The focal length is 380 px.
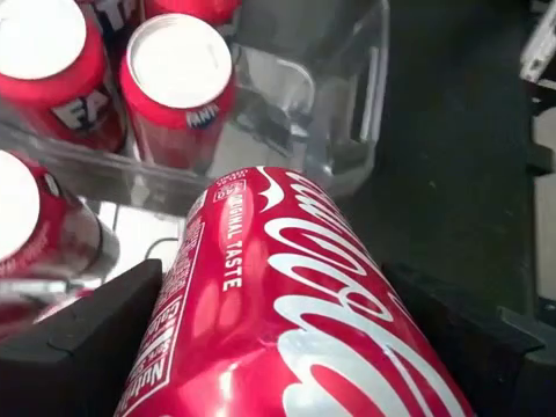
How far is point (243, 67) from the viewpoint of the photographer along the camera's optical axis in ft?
1.125

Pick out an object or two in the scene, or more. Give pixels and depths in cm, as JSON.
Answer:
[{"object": "red cylindrical soda can", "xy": [300, 313], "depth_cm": 6.2}]

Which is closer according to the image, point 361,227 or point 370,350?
point 370,350

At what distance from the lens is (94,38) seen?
0.198 m

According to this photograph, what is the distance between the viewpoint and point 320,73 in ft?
1.186

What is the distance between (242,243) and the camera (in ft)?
0.267

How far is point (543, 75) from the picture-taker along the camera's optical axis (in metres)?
0.444

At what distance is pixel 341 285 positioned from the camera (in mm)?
72

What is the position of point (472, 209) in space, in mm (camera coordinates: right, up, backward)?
(182, -1, -370)

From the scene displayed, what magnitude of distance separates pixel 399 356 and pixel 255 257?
1.23 inches

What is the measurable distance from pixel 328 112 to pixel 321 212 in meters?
0.266

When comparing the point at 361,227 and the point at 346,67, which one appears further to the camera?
the point at 346,67

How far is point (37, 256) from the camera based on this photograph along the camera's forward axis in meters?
0.166

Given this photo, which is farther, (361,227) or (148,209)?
(361,227)

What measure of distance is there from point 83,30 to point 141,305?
0.164 meters

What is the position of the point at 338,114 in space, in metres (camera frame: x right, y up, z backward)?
(0.055, 0.088, -0.356)

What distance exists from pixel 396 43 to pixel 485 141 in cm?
13.4

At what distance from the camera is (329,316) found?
0.204ft
